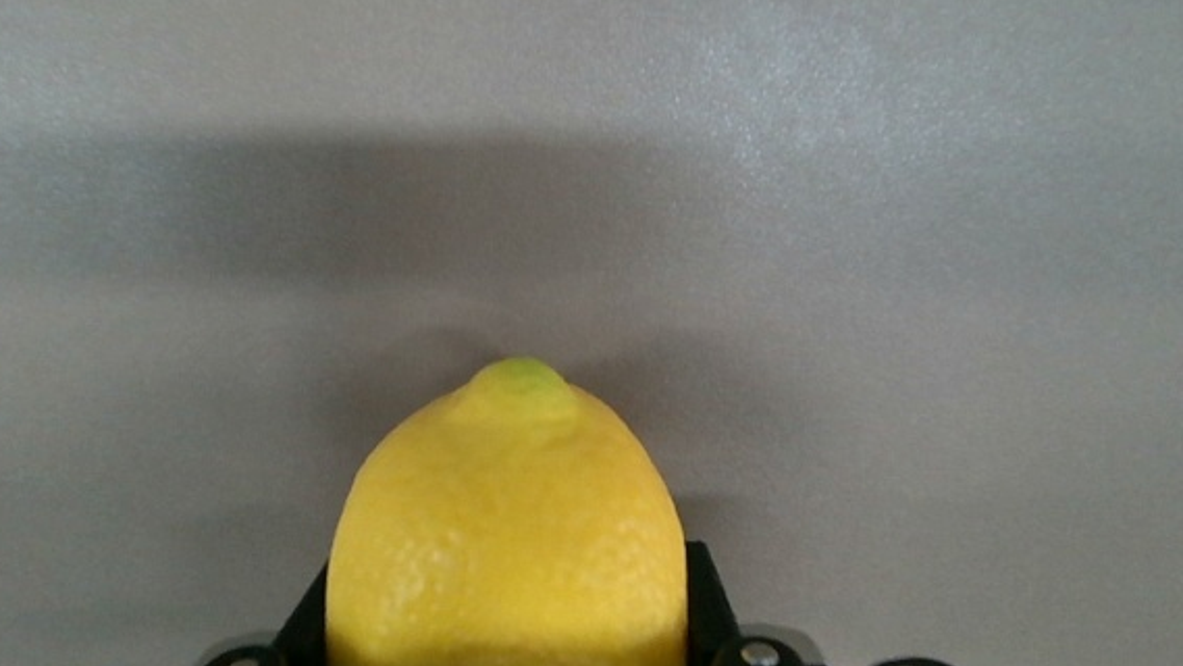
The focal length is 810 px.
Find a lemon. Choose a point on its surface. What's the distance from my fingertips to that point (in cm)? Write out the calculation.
Where the fingertips would meet: at (519, 579), depth ≈ 16.4 cm
Lemon: at (510, 579), depth ≈ 11.8 cm
Forward = object depth - fingertip depth = 11.8 - 16.4 = -4.6 cm
Right of the fingertips ≈ 0.2 cm
Down from the fingertips ≈ -1.7 cm
Distance = sqrt(forward^2 + right^2 + down^2) = sqrt((-4.6)^2 + 0.2^2 + (-1.7)^2) = 4.9 cm
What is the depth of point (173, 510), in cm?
18.2
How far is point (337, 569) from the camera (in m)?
0.126
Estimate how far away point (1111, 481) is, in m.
0.177
